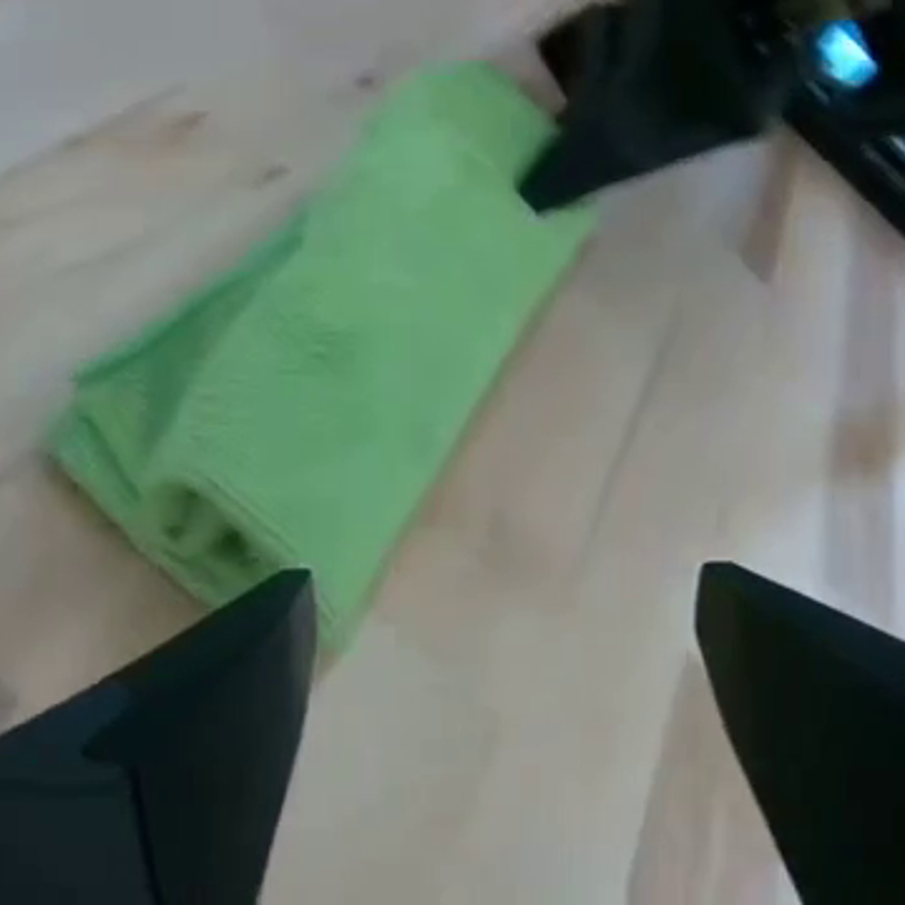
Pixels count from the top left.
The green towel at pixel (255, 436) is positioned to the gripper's left.
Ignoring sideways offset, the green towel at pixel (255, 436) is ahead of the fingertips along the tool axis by 7.8 centimetres.
